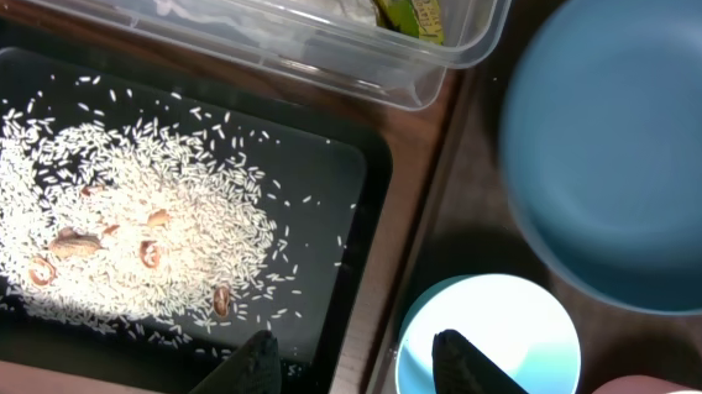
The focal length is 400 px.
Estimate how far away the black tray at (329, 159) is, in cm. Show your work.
Actual size ≈ 20.6 cm
Edges: (91, 377), (178, 73)
Size in the image = sqrt((178 - 91)^2 + (377 - 73)^2) = 316 px
Depth = focal length * actual size / size in the image = 400 * 20.6 / 316 = 26.1 cm
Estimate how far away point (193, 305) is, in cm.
27.3
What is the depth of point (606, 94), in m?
0.294
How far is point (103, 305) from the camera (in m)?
0.267
